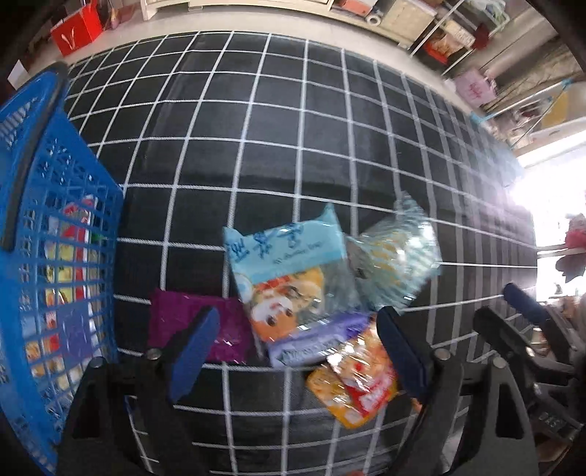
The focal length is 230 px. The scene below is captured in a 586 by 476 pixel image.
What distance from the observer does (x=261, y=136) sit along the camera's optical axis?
0.586 feet

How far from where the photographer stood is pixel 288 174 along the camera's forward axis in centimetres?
18.0

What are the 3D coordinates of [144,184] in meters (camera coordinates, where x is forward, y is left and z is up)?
(0.151, 0.127, 0.051)

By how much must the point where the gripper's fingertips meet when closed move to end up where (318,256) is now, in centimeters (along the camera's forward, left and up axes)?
(1.2, -1.4, 2.8)

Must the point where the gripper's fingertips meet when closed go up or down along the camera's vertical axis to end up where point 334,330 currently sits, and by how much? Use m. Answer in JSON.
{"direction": "down", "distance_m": 0.026}

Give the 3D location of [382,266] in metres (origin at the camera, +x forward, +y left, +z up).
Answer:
(0.153, -0.061, -0.015)

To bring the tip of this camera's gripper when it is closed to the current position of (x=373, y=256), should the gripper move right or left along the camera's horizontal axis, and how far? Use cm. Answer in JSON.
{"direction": "right", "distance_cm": 5.5}

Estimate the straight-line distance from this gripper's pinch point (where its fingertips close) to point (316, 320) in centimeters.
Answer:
2.1

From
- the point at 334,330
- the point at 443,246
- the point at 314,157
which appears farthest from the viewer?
the point at 443,246

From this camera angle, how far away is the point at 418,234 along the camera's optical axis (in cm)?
16.1

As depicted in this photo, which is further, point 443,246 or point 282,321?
point 443,246

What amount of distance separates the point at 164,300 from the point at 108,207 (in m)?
0.083

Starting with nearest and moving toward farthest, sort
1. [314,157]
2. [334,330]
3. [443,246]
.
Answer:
[334,330] → [314,157] → [443,246]

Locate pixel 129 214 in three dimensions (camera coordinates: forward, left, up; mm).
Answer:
(146, 137, 25)

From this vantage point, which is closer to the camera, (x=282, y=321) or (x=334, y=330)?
(x=282, y=321)

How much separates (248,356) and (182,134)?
19.4 cm

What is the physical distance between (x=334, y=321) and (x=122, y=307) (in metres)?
0.169

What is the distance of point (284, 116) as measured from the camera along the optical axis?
0.186 m

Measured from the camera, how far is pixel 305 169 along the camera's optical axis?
0.184m

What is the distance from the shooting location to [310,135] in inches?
7.45

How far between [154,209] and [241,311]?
0.347 feet

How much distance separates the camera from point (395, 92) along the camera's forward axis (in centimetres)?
22.9

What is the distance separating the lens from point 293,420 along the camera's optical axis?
0.509ft

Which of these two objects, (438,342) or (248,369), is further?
(438,342)

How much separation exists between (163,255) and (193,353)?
10.0cm

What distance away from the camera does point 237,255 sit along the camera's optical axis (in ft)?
0.431

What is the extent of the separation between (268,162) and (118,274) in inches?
6.18
